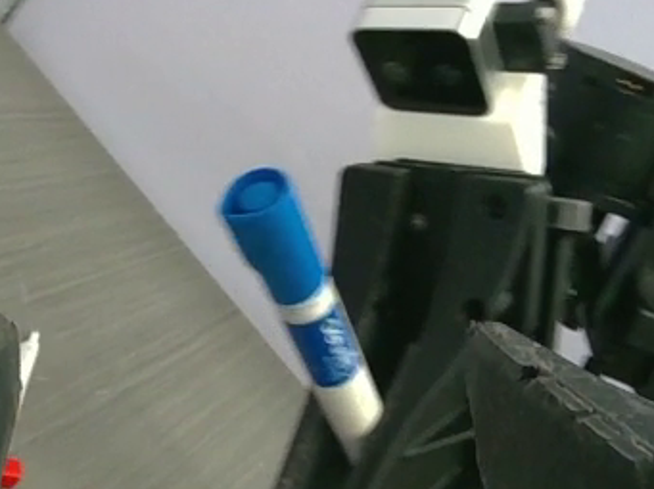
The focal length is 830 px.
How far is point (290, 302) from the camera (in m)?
0.191
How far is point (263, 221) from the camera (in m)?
0.175
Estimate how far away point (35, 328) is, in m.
0.569
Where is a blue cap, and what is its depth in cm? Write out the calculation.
Position in the image: (263, 215)
Endpoints: (244, 175), (305, 297)
Apparent size = √((305 − 244)² + (297 − 175)²) = 136 px
Actual size ≈ 3.1 cm
Depth = focal length × actual size / apparent size = 830 × 3.1 / 136 = 18.9 cm
